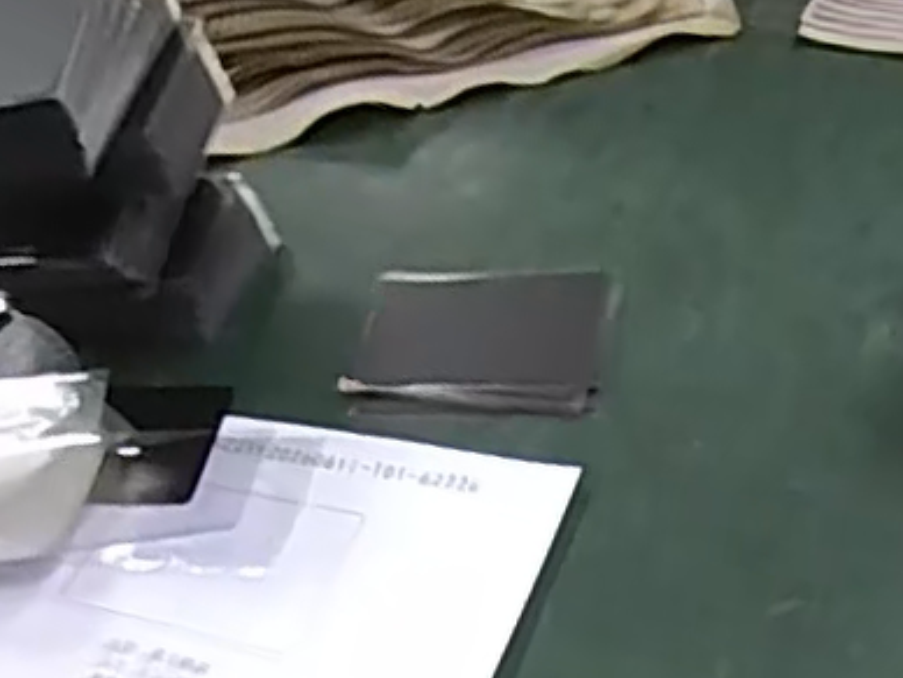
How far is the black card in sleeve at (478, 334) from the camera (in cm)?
48.6
